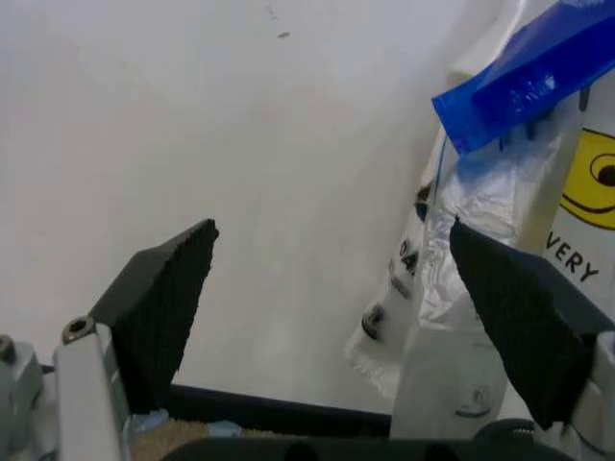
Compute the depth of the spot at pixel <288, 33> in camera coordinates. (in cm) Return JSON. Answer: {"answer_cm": 31.0}
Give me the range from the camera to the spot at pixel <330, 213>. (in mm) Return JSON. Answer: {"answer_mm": 372}
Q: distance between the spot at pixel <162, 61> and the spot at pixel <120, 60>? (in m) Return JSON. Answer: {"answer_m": 0.040}
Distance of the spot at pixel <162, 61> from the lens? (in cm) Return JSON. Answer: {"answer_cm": 30.6}
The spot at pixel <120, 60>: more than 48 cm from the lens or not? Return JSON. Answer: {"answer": false}
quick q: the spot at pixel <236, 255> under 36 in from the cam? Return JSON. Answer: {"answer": true}
